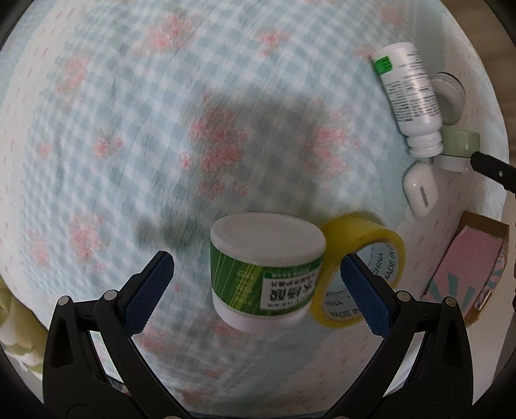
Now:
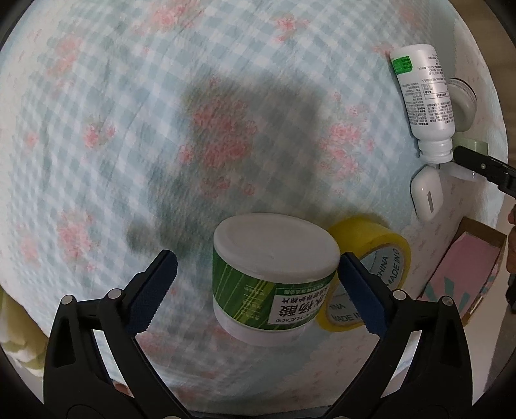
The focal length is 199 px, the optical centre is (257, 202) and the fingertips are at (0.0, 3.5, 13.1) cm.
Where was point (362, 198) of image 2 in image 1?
[352, 195]
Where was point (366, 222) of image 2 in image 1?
[357, 219]
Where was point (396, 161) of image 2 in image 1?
[384, 158]
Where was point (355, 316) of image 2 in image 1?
[353, 312]
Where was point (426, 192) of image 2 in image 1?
[418, 188]
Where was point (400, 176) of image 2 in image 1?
[391, 172]
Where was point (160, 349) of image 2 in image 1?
[165, 347]
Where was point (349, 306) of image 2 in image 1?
[347, 303]
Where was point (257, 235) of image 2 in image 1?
[249, 228]
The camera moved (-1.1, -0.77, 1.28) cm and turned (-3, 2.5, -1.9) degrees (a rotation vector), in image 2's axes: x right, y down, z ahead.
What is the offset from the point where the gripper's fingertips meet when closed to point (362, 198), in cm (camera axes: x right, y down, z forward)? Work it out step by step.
Match in image 1: (352, 195)
Lens distortion: too large to triangulate
Estimated depth: about 13.9 cm
Right of the camera: about 8.1 cm
Down from the camera: about -0.3 cm
Offset = (right, down, depth) - fingertips = (8.1, -0.3, 13.9) - (0.0, 3.5, 13.1) = (8.1, -3.8, 0.8) cm
Would the fingertips close on that exact spot? no
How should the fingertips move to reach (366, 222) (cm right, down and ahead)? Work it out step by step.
Match in image 1: (357, 219)
Lens distortion: too large to triangulate
Estimated depth: about 13.8 cm
Right of the camera: about 8.5 cm
Down from the camera: about 1.6 cm
Offset = (right, down, depth) - fingertips = (8.5, 1.6, 13.8) - (0.0, 3.5, 13.1) = (8.5, -1.9, 0.7) cm
Would the fingertips close on that exact spot? no
